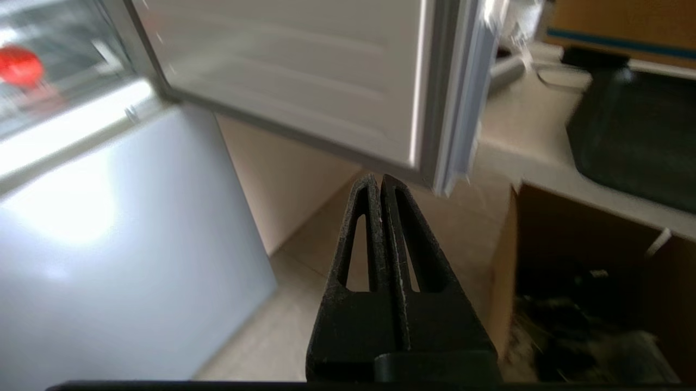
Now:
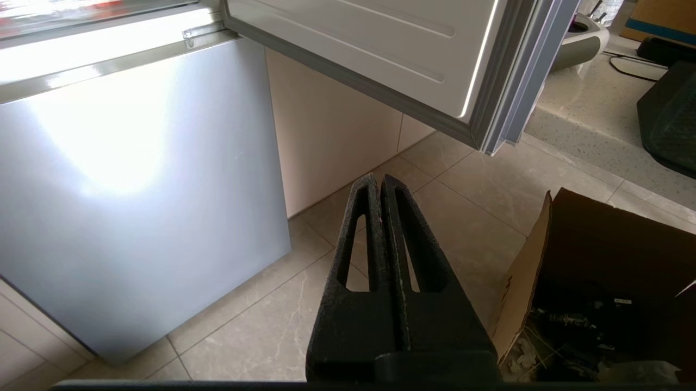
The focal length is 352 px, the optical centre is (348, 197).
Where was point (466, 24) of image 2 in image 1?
[396, 84]
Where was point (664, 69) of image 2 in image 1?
[588, 76]
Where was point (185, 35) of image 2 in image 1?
[128, 111]
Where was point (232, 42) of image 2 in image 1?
[177, 110]
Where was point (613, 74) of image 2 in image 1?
[541, 89]
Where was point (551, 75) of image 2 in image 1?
[487, 103]
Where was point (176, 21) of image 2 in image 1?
[117, 99]
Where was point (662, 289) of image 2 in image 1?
[631, 255]
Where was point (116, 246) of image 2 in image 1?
[98, 331]
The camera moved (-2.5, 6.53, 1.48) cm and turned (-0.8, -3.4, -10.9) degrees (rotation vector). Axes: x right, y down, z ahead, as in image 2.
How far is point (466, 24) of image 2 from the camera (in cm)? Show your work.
In image 1: (396, 84)
Lens distortion: small
With the camera's turn undone = (396, 84) rotated by (0.8, 3.4, 10.9) degrees = (439, 91)
Parallax in y = 91 - 24 = 67 px
Pixels from centre = 91 - 197 = -106 px
Depth = (focal length × move down - pixels from centre × move ahead) / parallax = (352 × 6.53 - (-106) × 1.48) / 67 = (2298.56 - (-156.88)) / 67 = 2455.44 / 67 = 36.6 cm
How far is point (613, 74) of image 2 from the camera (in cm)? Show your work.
In image 1: (541, 89)
Lens distortion: small
With the camera's turn undone = (541, 89) rotated by (0.8, 3.4, 10.9) degrees = (588, 122)
Parallax in y = 122 - 74 = 48 px
Pixels from centre = 122 - 197 = -75 px
Depth = (focal length × move down - pixels from centre × move ahead) / parallax = (352 × 6.53 - (-75) × 1.48) / 48 = (2298.56 - (-111)) / 48 = 2409.56 / 48 = 50.2 cm
